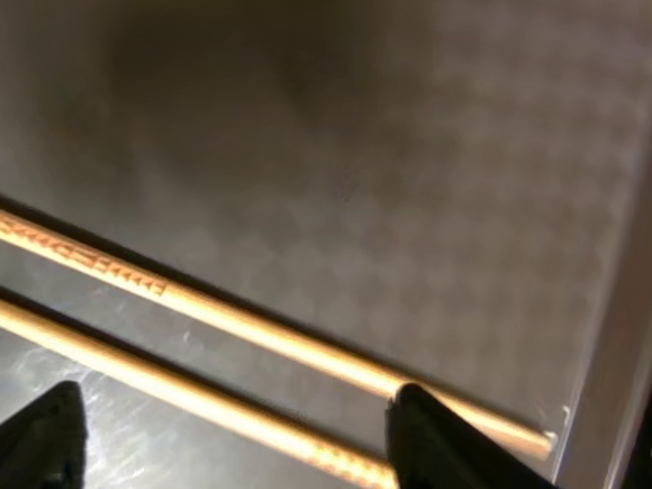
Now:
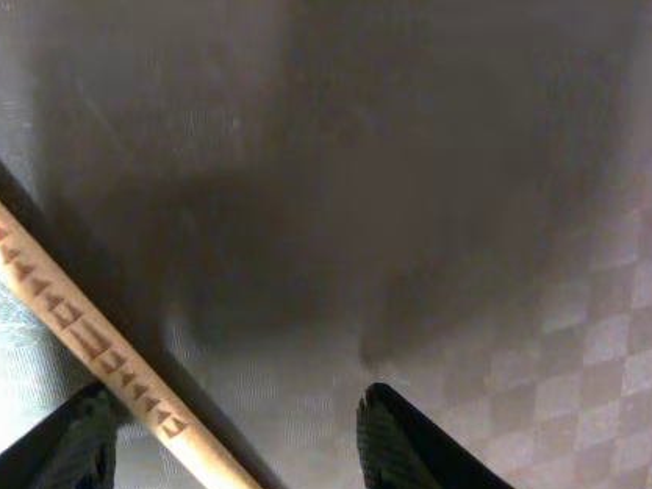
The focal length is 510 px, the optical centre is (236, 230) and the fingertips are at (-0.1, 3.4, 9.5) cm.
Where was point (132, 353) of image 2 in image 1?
[114, 258]
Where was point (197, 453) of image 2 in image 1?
[181, 298]
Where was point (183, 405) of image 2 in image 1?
[162, 277]
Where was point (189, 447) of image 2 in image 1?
[174, 297]
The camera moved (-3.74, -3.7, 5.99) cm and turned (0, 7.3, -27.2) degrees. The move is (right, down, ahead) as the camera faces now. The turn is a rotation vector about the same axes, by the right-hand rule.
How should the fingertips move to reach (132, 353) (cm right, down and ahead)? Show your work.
In image 1: (114, 258)
Lens distortion: small
With the camera's turn undone = (114, 258) rotated by (0, -7.3, 27.2) degrees = (46, 182)
Shift in y = 182 - 353 = -171 px
Pixels from centre = 182 - 230 = -48 px
Depth = (focal length * move down - pixels from centre * move ahead) / shift = (510 * (-3.7) - (-48) * 5.99) / (-171) = (-1887 - (-287.52)) / (-171) = -1599.48 / (-171) = 9.4 cm
Right of the camera = (x - centre x) * depth / focal length = (132 - 236) * 9.4 / 510 = -1.9 cm
Down from the camera = (y - centre y) * depth / focal length = (353 - 230) * 9.4 / 510 = 2.3 cm
Offset = (right, down, depth) - fingertips = (-1.9, 2.3, 9.4) - (-0.1, 3.4, 9.5) = (-1.8, -1.1, -0.1) cm
If I closed now, would that point be between the fingertips? maybe
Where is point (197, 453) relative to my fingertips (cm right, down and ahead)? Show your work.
In image 1: (181, 298)
Lens distortion: small
With the camera's turn undone = (181, 298) rotated by (0, -7.3, 27.2) degrees = (90, 251)
Shift in y = 251 - 453 = -202 px
Pixels from centre = 251 - 230 = 21 px
Depth = (focal length * move down - pixels from centre * move ahead) / shift = (510 * (-3.7) - 21 * 5.99) / (-202) = (-1887 - 125.79) / (-202) = -2012.79 / (-202) = 10.0 cm
Right of the camera = (x - centre x) * depth / focal length = (197 - 236) * 10.0 / 510 = -0.8 cm
Down from the camera = (y - centre y) * depth / focal length = (453 - 230) * 10.0 / 510 = 4.4 cm
Offset = (right, down, depth) - fingertips = (-0.8, 4.4, 10.0) - (-0.1, 3.4, 9.5) = (-0.7, 1.0, 0.5) cm
If I closed now, would that point be between the fingertips? maybe
